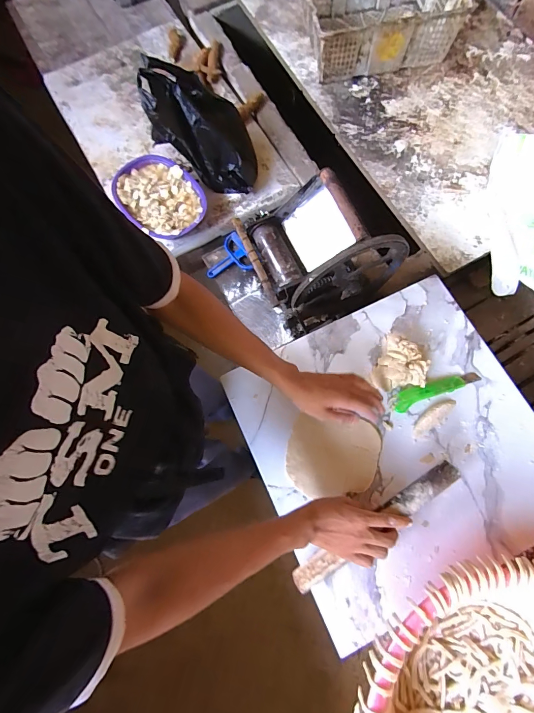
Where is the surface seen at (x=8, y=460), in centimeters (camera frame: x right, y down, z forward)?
(-17.7, 7.1, 24.6)

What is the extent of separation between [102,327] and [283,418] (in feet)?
1.28

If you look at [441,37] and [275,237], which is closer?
[275,237]

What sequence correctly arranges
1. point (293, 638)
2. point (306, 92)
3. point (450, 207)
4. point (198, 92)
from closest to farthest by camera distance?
point (198, 92) → point (450, 207) → point (306, 92) → point (293, 638)

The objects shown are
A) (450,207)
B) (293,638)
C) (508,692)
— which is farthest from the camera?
(293,638)

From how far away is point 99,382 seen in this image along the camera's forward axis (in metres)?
0.34

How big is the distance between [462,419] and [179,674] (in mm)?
1632

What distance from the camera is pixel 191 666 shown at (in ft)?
4.83

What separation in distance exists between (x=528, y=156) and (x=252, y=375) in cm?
99.2

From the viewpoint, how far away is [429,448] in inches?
23.54

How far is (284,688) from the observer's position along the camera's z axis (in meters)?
1.34

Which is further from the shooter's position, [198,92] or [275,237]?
[198,92]

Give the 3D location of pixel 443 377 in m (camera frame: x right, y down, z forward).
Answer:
(0.338, 0.040, 0.630)

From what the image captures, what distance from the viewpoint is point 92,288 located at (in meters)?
0.31

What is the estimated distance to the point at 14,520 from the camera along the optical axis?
25.6 centimetres

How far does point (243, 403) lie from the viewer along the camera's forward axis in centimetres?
65.2

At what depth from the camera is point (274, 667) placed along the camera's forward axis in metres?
1.39

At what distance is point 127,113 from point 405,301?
3.775ft

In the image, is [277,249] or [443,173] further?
[443,173]

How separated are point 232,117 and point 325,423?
35.25 inches

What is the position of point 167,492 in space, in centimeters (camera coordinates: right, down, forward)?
(-14.7, 20.3, 52.4)

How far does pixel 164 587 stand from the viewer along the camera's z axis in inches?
14.27

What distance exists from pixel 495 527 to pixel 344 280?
1.682 feet
